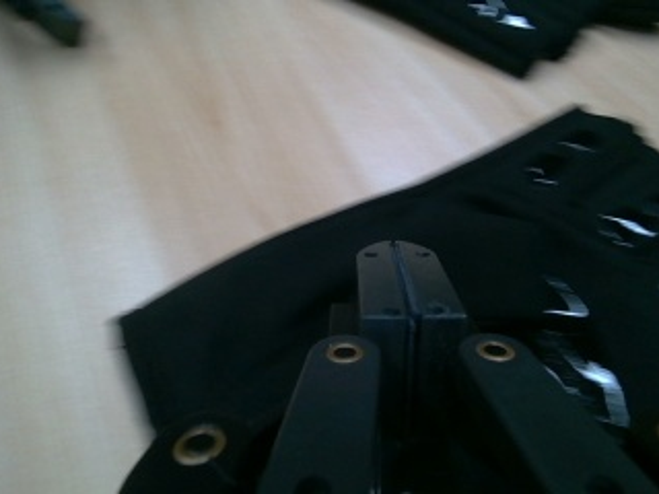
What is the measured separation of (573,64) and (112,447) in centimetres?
24.8

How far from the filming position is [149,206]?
18.2 cm

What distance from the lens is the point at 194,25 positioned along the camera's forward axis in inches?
9.19

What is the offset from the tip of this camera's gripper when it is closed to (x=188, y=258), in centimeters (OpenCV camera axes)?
(-6.8, -0.2, 5.9)

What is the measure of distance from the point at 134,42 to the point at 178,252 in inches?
4.97

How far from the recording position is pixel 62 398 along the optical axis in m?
0.15

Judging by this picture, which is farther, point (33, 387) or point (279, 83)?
point (279, 83)

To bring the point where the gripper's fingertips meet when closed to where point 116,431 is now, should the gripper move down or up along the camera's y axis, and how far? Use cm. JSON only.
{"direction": "down", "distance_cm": 4.7}

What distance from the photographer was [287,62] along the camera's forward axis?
0.716ft

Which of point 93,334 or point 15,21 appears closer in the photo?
point 93,334

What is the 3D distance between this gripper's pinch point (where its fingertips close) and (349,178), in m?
0.08

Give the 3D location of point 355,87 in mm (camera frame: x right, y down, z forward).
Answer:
(12, -75, 209)

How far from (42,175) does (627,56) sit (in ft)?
0.91

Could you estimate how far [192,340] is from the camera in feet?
0.46

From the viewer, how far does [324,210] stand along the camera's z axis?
0.584ft

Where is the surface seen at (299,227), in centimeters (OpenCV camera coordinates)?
(-1.1, -0.8, 17.4)

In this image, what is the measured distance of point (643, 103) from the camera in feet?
0.65

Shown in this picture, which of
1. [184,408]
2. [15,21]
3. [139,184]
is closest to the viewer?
[184,408]

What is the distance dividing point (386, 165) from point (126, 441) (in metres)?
0.13

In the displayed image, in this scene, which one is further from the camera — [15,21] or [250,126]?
[15,21]

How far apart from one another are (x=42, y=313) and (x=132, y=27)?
0.15 metres

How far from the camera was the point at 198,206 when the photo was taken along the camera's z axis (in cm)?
18.2

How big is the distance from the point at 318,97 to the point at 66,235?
0.12 meters

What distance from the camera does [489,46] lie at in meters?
0.21

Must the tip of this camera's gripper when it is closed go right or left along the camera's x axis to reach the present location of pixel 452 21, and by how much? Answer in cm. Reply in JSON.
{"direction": "right", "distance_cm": 4.6}

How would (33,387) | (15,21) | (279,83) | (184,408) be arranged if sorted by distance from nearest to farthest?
(184,408) → (33,387) → (279,83) → (15,21)

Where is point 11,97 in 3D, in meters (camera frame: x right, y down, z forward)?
(-0.147, -0.069, 0.215)
